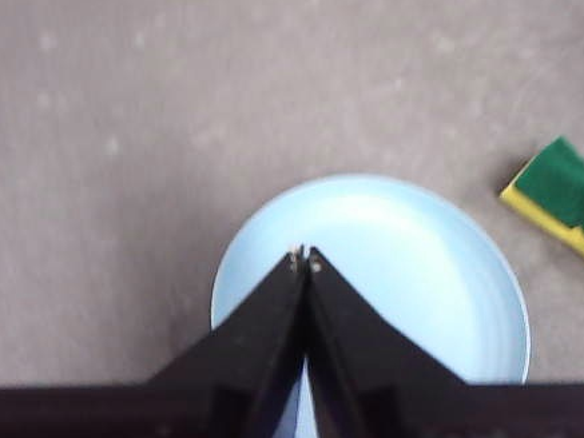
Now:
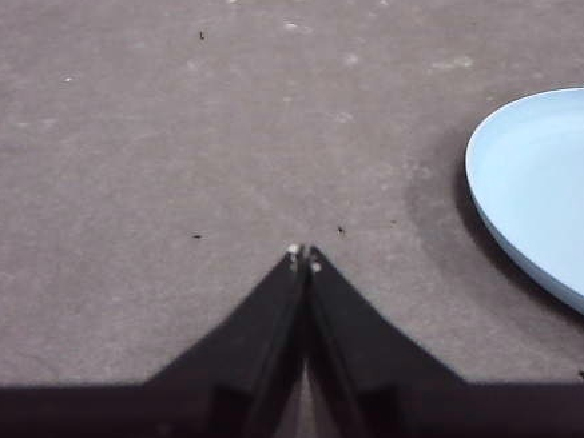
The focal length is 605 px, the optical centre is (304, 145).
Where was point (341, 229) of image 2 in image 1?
hidden
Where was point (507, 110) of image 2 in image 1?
[247, 228]
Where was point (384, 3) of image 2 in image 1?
[140, 40]
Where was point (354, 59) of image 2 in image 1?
[114, 144]
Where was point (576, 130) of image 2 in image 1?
[309, 220]
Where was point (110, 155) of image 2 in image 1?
out of view
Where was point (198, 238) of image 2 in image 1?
out of view
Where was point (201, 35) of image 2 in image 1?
out of view
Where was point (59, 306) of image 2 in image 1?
out of view
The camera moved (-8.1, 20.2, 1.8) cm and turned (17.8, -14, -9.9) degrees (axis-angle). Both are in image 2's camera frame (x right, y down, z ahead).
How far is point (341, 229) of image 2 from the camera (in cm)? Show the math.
Match in image 1: hidden, so can't triangulate
Estimated depth ≈ 31.0 cm
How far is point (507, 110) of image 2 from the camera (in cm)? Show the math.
Match in image 1: (247, 228)
Lens distortion: small
With the camera's turn undone = (247, 228) rotated by (-17.8, 14, 9.9) degrees = (365, 437)
Disparity in y = 437 - 110 = 327 px
Pixels from centre = 437 - 145 = 292 px
Depth = (focal length × move down - pixels from centre × move ahead) / disparity = (605 × 20.2 - 292 × 1.8) / 327 = (12221 - 525.6) / 327 = 11695.4 / 327 = 35.8 cm
